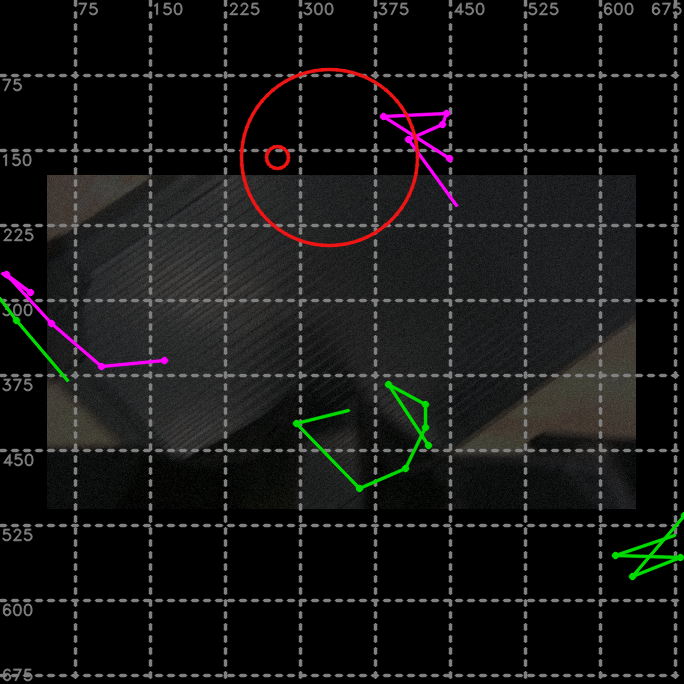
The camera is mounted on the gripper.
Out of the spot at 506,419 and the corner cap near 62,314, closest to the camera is the corner cap near 62,314.
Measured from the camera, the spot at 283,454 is 8.4 centimeters away.
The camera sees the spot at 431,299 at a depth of 15.4 centimeters.
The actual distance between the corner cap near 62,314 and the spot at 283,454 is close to 12.2 centimeters.
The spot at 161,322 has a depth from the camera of 13.6 centimeters.
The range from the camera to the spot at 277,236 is 13.7 centimeters.
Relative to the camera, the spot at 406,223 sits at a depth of 14.5 centimeters.
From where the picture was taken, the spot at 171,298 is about 13.4 centimeters away.
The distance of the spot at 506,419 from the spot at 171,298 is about 29.6 centimeters.
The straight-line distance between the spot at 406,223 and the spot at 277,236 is 6.2 centimeters.
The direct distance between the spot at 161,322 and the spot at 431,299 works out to 13.1 centimeters.
